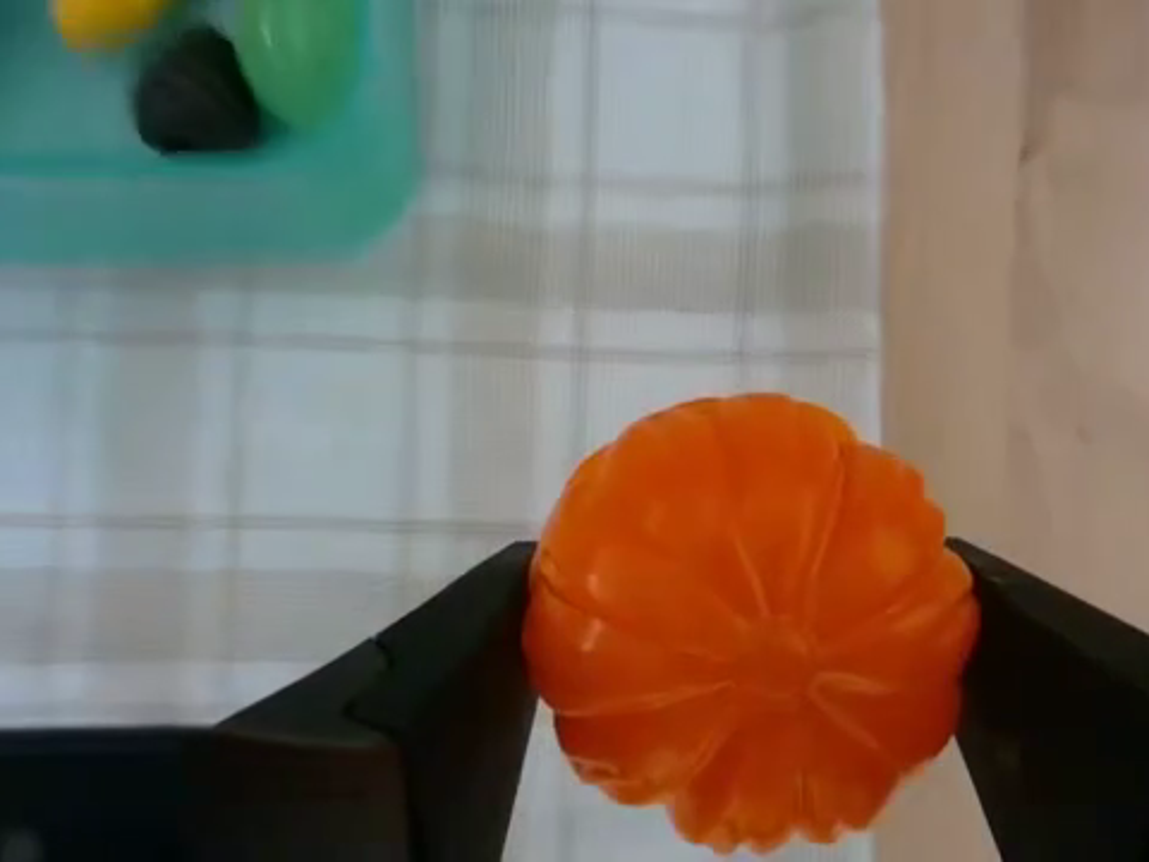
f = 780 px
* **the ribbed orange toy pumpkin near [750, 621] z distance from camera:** 7.6 cm
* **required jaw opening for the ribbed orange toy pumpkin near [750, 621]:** 4.8 cm
